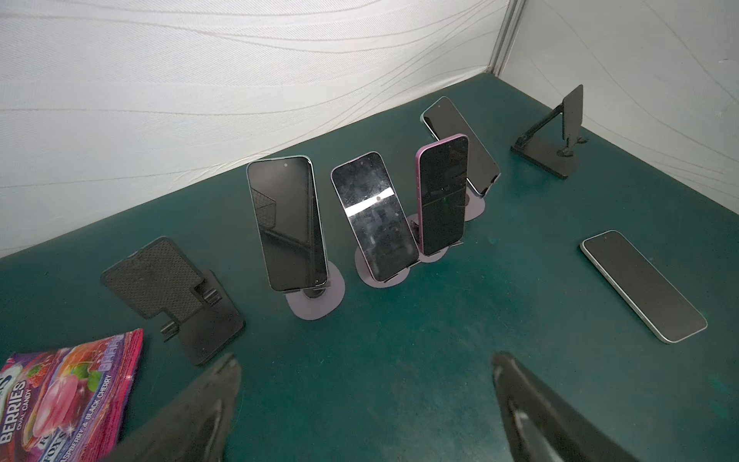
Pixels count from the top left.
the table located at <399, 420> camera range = 29.0 cm
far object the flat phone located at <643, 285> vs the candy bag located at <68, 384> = the flat phone
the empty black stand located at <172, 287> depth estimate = 29.8 cm
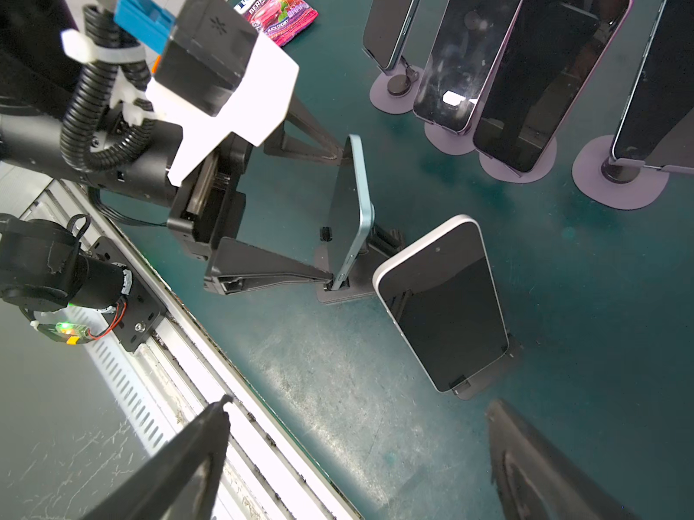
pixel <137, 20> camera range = 10.7 cm
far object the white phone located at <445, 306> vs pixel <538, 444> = the white phone located at <445, 306>
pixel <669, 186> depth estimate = 28.5 cm
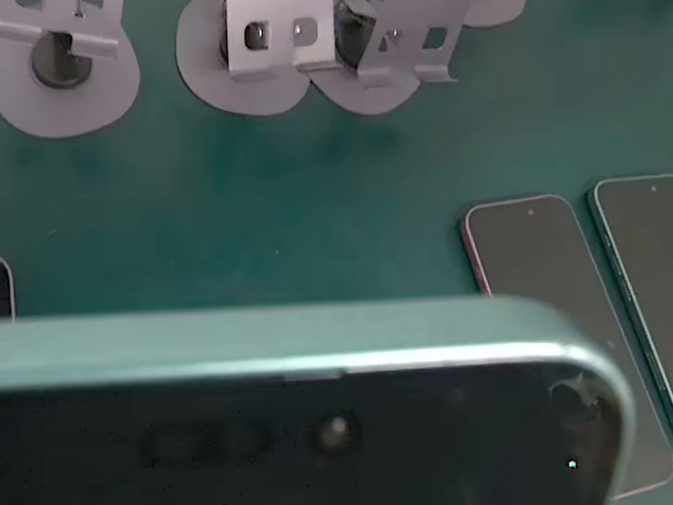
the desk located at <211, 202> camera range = 35.4 cm
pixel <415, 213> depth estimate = 39.6 cm
